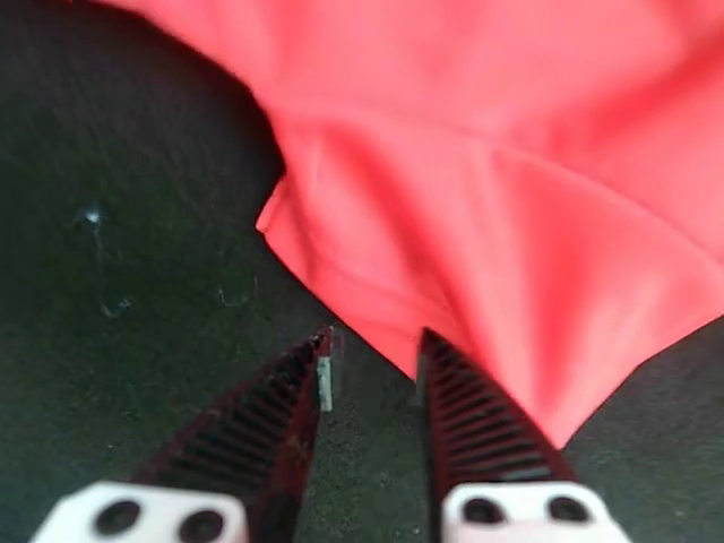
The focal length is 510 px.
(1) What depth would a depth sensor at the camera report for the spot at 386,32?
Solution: 130 mm
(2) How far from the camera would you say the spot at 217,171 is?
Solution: 151 mm
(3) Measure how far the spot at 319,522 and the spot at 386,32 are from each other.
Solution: 184 mm
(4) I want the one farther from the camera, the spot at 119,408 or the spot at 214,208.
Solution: the spot at 119,408
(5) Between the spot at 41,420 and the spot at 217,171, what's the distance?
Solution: 124 mm
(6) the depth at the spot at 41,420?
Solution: 194 mm
